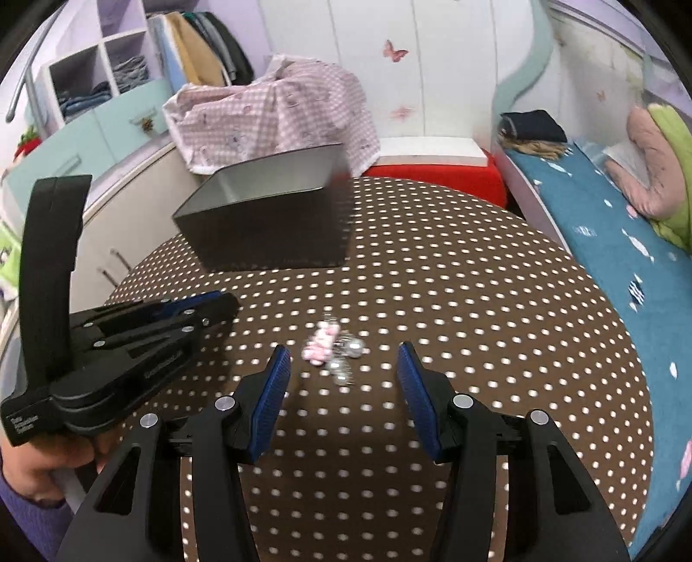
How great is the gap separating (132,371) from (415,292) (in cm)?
17.0

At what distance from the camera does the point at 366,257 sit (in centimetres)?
21.2

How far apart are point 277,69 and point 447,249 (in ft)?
4.383

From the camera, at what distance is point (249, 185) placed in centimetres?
19.3

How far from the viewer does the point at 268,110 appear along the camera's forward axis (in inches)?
23.94

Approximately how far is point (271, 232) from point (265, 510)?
18.3cm

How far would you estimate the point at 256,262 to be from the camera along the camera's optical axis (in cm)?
21.9

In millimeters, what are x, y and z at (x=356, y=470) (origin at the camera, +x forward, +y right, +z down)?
(111, 8, 92)

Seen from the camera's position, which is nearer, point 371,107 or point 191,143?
point 191,143

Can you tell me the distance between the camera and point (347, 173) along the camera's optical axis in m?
0.226

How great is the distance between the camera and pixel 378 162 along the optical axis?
1138mm

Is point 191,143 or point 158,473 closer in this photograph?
point 158,473

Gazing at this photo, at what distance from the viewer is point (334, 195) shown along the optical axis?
0.586ft

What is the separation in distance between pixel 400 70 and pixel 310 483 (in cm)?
152.1

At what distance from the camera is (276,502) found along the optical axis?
0.340ft

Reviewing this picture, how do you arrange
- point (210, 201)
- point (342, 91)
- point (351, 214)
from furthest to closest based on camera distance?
point (342, 91) → point (351, 214) → point (210, 201)

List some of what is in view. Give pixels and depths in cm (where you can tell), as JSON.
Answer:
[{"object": "teal sheet", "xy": [627, 242]}, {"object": "red bench", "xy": [437, 177], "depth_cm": 107.9}, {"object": "bunny charm", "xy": [325, 342], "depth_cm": 15.1}]

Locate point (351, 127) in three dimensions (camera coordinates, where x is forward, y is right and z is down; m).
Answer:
(0.980, 0.044, -0.676)
